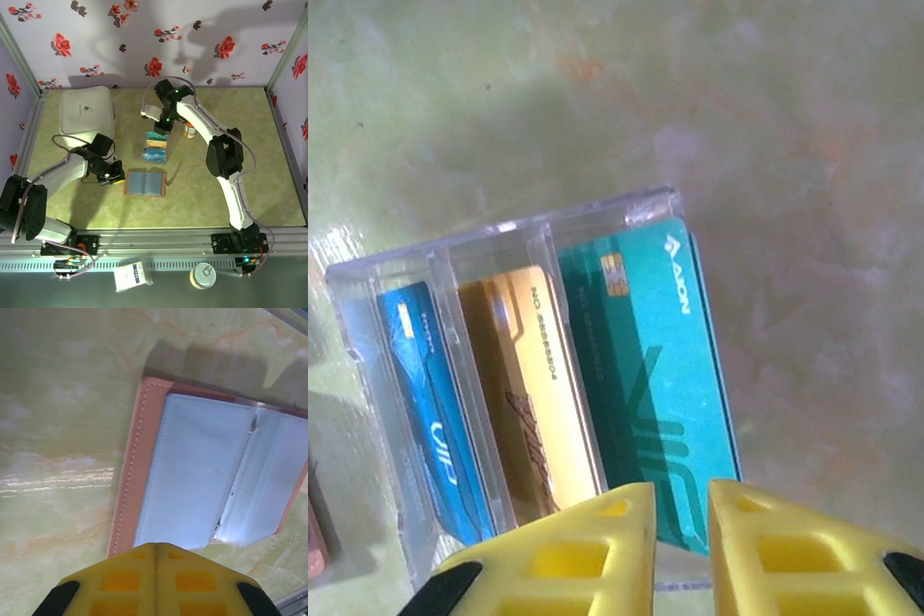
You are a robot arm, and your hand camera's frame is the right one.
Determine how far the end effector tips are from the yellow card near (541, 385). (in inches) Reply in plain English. The yellow card near (541, 385) is located 2.3 in from the end effector's fingertips.
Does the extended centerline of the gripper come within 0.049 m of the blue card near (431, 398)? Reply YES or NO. NO
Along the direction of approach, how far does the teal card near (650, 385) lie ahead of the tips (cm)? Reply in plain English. The forward distance from the fingertips along the gripper's axis to the teal card near (650, 385) is 4.1 cm.
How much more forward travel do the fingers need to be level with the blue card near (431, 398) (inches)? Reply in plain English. The approach depth from the fingertips to the blue card near (431, 398) is about 2.3 in.
